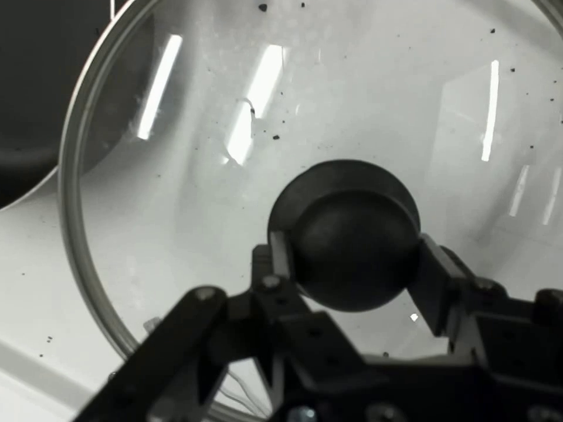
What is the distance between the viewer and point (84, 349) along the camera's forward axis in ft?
1.220

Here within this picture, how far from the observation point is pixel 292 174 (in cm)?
33.2

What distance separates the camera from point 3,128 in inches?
12.80

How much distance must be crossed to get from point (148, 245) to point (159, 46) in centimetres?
15.5

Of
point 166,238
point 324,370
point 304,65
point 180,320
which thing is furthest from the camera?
point 166,238

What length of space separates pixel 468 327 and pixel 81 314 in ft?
1.114

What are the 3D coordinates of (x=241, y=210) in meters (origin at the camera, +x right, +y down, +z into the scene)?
(-0.031, -0.001, 0.339)

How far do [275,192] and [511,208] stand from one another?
17.8cm

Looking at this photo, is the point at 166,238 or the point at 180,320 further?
the point at 166,238

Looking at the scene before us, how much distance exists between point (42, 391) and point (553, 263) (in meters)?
0.435

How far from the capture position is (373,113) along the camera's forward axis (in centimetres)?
32.0

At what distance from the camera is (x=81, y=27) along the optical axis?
302 millimetres

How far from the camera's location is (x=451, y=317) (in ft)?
0.446

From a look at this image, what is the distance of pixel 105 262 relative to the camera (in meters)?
0.354

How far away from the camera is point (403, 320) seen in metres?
0.350

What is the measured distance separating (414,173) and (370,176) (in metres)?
0.179

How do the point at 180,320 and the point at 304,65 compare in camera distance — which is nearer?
the point at 180,320

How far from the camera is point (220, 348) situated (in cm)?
11.4

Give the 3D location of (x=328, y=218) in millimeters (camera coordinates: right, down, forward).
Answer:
(17, 3, 152)

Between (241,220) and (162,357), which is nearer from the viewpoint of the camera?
(162,357)

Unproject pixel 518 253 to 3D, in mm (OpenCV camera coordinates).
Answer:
(182, 33, 335)

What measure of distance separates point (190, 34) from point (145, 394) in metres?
0.284

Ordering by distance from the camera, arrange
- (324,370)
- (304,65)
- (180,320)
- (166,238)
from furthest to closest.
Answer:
(166,238), (304,65), (180,320), (324,370)
